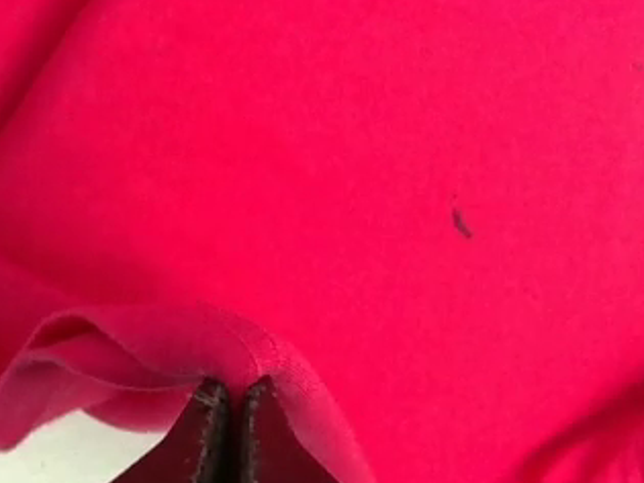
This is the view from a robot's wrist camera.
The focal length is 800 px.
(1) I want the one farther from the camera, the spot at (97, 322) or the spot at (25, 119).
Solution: spot at (25, 119)
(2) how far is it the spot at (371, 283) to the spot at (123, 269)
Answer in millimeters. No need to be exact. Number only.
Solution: 108
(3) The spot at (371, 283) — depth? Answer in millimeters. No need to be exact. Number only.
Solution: 316
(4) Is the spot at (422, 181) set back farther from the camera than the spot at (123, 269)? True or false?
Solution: True
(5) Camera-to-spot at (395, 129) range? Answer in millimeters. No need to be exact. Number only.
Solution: 303
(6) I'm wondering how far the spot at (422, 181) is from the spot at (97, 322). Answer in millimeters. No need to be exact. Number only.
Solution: 190
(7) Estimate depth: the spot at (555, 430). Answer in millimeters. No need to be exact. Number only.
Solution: 429
